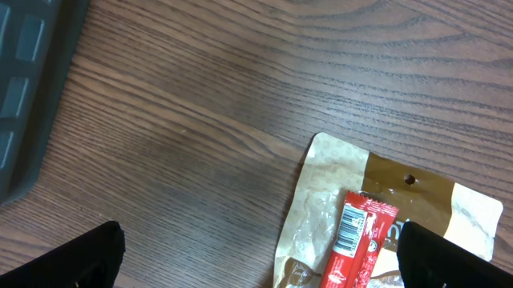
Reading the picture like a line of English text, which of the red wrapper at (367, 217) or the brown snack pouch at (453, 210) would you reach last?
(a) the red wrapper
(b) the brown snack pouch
b
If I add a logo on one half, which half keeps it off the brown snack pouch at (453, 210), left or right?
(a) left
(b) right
a
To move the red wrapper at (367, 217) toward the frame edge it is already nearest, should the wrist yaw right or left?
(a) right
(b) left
b
